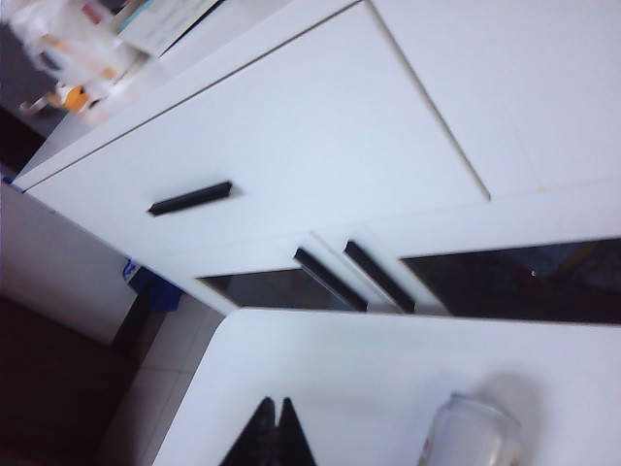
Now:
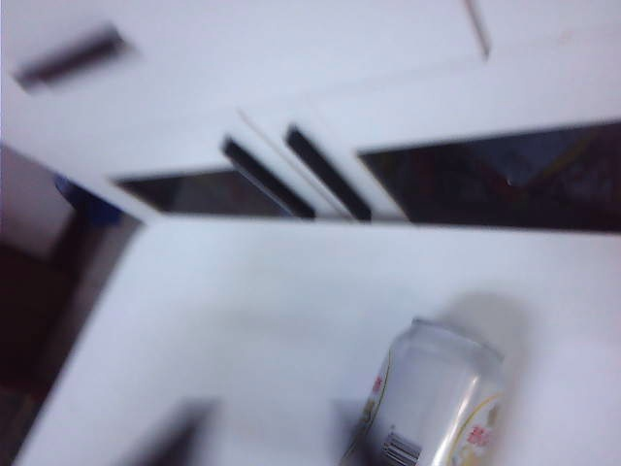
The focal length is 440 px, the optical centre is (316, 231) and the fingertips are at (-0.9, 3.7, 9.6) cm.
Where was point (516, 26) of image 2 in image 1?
[507, 184]
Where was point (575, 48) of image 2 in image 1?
[552, 194]
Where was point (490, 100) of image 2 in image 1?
[498, 225]
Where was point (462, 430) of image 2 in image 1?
out of view
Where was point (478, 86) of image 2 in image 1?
[487, 217]
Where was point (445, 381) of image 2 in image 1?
[477, 441]
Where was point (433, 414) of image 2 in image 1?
[469, 465]
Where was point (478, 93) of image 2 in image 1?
[488, 221]
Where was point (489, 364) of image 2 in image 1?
[509, 428]
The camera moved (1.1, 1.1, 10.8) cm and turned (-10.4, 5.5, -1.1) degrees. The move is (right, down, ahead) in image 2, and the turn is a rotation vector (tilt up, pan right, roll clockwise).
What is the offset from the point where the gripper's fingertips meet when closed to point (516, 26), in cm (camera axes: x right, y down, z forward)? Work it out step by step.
In image 1: (507, 184)
Lens distortion: small
With the camera's turn undone = (507, 184) rotated by (10.4, -5.5, 1.1) degrees = (466, 107)
Shift in y = 107 - 26 = 81 px
Pixels from centre = 107 - 231 = -124 px
Depth = (focal length × move down - pixels from centre × move ahead) / shift = (440 × 1.1 - (-124) × 10.8) / 81 = (484 - (-1339.2)) / 81 = 1823.2 / 81 = 22.5 cm
Right of the camera = (x - centre x) × depth / focal length = (516 - 316) × 22.5 / 440 = 10.2 cm
Down from the camera = (y - centre y) × depth / focal length = (26 - 231) × 22.5 / 440 = -10.5 cm
Offset = (right, down, depth) - fingertips = (10.2, -10.5, 22.5) - (-0.9, 3.7, 9.6) = (11.1, -14.2, 12.9) cm
Between the fingers? no
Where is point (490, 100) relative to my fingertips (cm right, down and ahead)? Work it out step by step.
In image 1: (498, 225)
Lens distortion: small
With the camera's turn undone = (498, 225) rotated by (10.4, -5.5, 1.1) degrees = (454, 149)
Shift in y = 149 - 100 = 49 px
Pixels from centre = 149 - 231 = -82 px
Depth = (focal length × move down - pixels from centre × move ahead) / shift = (440 × 1.1 - (-82) × 10.8) / 49 = (484 - (-885.6)) / 49 = 1369.6 / 49 = 28.0 cm
Right of the camera = (x - centre x) × depth / focal length = (490 - 316) × 28.0 / 440 = 11.1 cm
Down from the camera = (y - centre y) × depth / focal length = (100 - 231) × 28.0 / 440 = -8.3 cm
Offset = (right, down, depth) - fingertips = (11.1, -8.3, 28.0) - (-0.9, 3.7, 9.6) = (12.0, -12.0, 18.4) cm
Between the fingers? no
